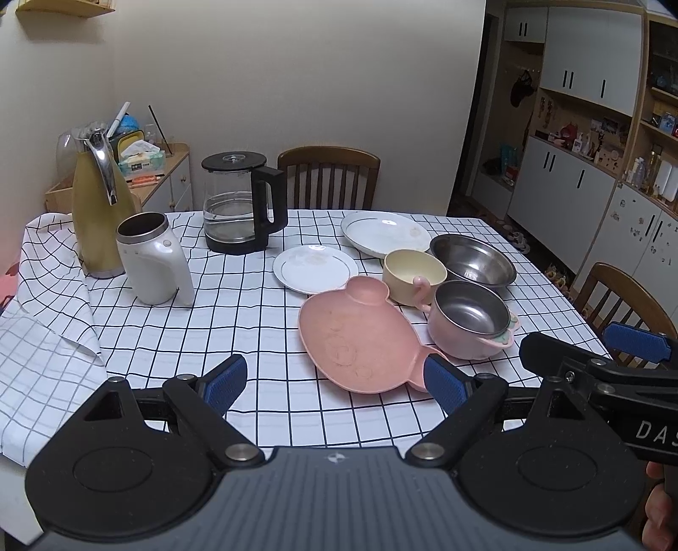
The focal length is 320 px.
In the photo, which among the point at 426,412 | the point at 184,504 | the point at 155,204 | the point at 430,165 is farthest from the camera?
the point at 430,165

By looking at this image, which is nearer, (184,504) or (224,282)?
(184,504)

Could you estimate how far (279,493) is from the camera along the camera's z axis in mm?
47

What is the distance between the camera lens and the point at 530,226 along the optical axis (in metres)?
2.30

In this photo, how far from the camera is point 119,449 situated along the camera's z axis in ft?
0.17

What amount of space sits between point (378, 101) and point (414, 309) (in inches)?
42.45

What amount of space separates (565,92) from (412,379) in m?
2.62

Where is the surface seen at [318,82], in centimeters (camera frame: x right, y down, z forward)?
(-7.2, -83.0, 111.7)

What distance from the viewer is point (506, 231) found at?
2.48 m

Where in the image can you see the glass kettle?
[237,204]

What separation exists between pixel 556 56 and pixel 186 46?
2.60 meters

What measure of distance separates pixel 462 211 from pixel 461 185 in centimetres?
49.6

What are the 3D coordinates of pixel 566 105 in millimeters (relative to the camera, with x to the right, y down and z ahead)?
(1999, -1538, 1865)

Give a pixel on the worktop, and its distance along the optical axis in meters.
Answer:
[237, 322], 0.459 meters

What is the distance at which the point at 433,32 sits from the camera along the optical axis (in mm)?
1020

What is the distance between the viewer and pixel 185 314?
459 millimetres

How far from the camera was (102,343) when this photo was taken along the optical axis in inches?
15.09

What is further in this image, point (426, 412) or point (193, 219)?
point (193, 219)

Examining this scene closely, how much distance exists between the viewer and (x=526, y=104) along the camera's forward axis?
235.5 cm
